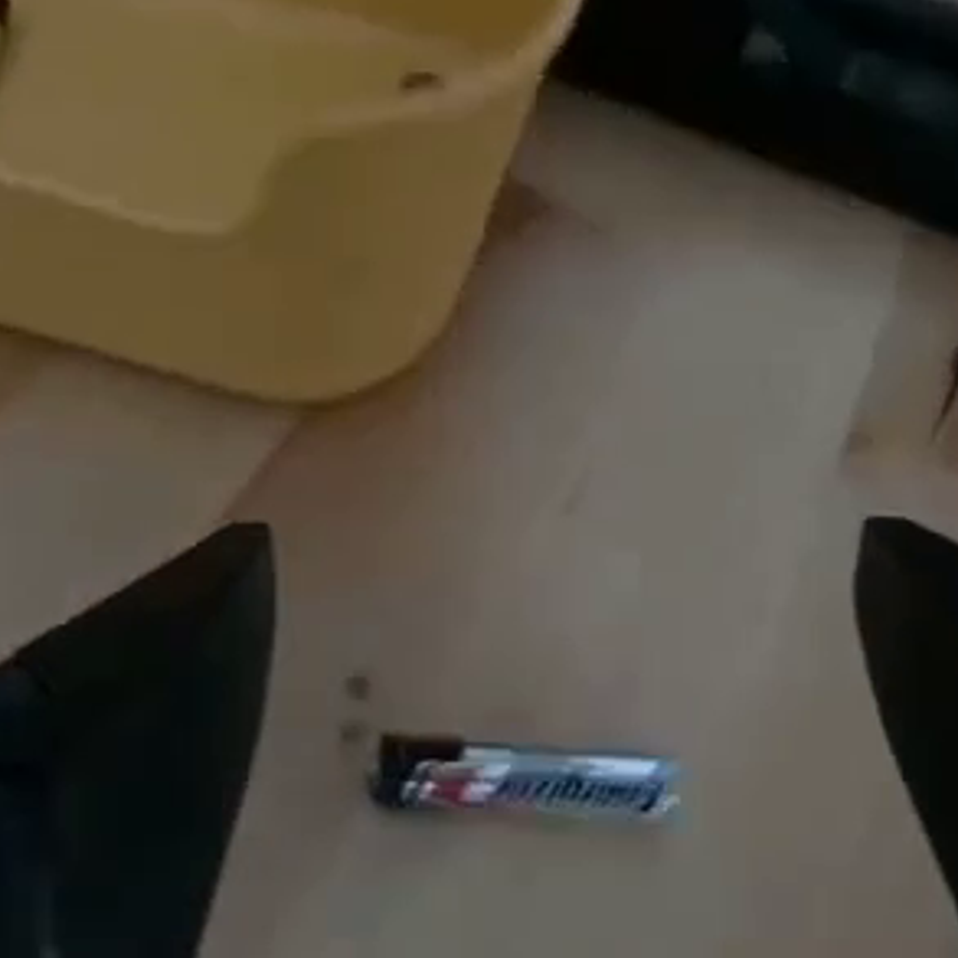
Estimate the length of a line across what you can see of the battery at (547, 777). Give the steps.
Real size ≈ 4.5 cm
Edge pixels: (374, 771), (675, 783)
Size in pixels = √((675 − 374)² + (783 − 771)²) = 301 px
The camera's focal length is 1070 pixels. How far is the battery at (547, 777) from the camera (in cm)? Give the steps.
Depth = focal length × real size ÷ size in pixels = 1070 × 4.5 ÷ 301 = 16.0 cm
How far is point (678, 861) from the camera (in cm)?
15.5
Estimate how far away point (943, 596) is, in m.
0.086
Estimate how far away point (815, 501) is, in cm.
19.9
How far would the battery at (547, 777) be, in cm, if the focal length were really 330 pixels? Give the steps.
Depth = focal length × real size ÷ size in pixels = 330 × 4.5 ÷ 301 = 4.9 cm
